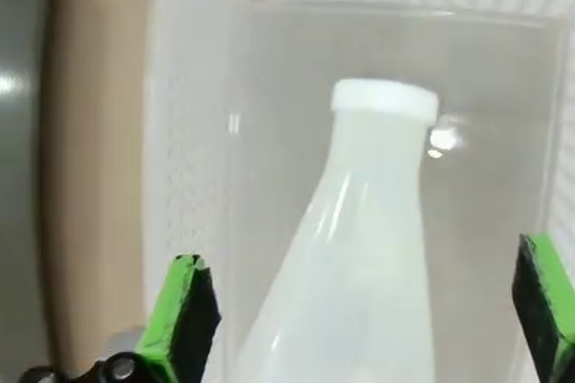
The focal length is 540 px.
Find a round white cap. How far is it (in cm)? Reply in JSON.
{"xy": [369, 95], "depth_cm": 24.2}
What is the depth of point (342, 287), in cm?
23.5
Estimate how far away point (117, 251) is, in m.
0.344
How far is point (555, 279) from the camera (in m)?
0.117
